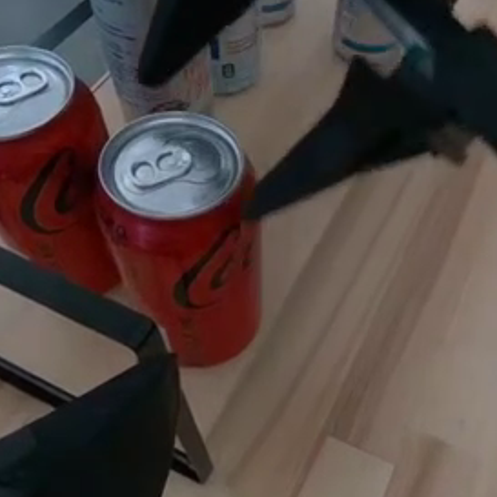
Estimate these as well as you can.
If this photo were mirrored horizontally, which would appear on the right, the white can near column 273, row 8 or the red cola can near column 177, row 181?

The red cola can.

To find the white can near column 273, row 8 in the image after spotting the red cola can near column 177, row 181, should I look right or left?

Right.

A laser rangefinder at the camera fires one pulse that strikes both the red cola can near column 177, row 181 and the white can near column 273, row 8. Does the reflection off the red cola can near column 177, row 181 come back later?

No.

